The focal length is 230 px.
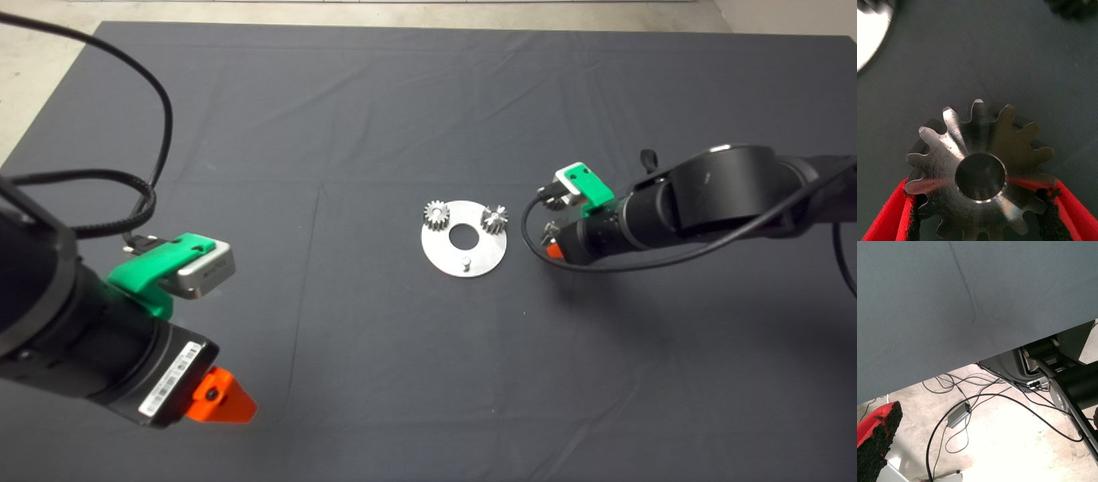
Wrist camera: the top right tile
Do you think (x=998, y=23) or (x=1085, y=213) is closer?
(x=1085, y=213)

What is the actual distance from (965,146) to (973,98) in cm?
7.7

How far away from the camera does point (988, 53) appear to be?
0.145 metres

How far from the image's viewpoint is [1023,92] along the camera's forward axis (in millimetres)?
151

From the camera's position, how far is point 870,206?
151 millimetres

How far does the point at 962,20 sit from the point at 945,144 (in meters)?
0.096

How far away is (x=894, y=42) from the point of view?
13.7 centimetres

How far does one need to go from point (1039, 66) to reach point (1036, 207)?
97mm

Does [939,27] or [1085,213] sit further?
[939,27]

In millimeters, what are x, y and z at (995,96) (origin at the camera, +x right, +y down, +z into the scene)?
(11, -15, 150)

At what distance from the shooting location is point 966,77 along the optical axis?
0.146 meters

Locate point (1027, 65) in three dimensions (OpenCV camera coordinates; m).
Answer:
(0.031, -0.035, 0.149)

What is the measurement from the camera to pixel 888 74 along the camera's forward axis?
13.9cm

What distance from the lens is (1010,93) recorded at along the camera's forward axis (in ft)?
0.494

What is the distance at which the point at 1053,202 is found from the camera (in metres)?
0.077

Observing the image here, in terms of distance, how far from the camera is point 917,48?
0.140 metres

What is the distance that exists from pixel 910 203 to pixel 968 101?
0.087m

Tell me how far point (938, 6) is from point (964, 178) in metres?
0.110

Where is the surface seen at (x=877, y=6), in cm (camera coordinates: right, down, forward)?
(-5.8, -6.6, 12.8)

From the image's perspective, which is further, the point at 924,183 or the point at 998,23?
the point at 998,23

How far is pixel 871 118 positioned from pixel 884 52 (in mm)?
42
